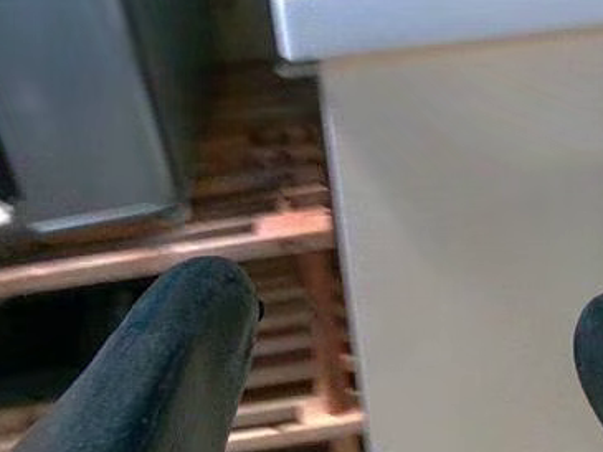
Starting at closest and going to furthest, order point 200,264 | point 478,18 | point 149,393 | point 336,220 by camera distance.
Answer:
point 149,393 < point 200,264 < point 478,18 < point 336,220

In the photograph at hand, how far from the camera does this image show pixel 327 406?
0.495m

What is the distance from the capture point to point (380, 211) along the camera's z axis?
0.379 metres

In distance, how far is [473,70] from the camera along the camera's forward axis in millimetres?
339

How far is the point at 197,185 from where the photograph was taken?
0.506 meters

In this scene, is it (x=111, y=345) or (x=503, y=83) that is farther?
(x=503, y=83)

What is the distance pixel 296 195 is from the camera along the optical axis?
1.543 ft

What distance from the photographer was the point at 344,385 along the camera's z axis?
482 mm

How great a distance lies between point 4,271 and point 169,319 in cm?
41.4

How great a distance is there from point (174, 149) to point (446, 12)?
0.707 ft

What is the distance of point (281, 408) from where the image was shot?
512 mm

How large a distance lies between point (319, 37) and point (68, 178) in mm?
198

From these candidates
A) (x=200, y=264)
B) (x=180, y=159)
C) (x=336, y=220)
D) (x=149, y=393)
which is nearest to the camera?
(x=149, y=393)

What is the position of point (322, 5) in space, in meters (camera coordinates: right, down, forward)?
(0.010, -0.105, 0.315)

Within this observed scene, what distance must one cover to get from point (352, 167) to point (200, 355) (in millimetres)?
295

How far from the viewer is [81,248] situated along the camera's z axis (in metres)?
0.450

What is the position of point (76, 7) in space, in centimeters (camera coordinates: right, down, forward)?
(-12.7, -12.4, 39.0)

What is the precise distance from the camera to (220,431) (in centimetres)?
9.0

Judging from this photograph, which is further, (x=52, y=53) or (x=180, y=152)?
(x=180, y=152)

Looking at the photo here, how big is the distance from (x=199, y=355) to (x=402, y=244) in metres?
0.319

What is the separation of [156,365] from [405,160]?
12.06 inches

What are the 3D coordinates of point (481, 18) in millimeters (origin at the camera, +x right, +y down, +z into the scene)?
(89, -104, 324)

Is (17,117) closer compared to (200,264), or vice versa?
(200,264)
